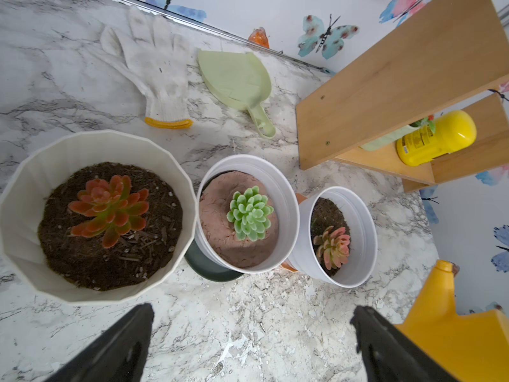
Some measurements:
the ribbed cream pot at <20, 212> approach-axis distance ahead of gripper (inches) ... 3.2
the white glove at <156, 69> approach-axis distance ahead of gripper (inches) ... 13.5
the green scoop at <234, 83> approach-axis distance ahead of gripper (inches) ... 16.3
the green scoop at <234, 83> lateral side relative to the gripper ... left
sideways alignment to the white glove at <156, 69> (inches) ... 6.3 to the left
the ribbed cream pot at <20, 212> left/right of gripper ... left
